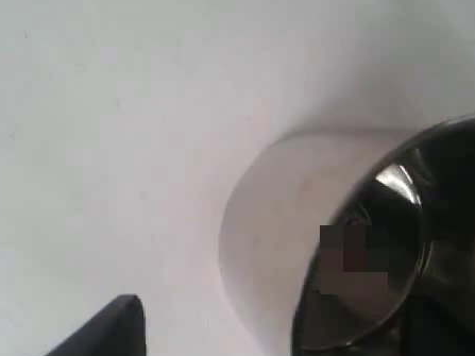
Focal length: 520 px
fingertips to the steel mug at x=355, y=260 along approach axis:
60 millimeters
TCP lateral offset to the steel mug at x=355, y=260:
right 28 millimeters
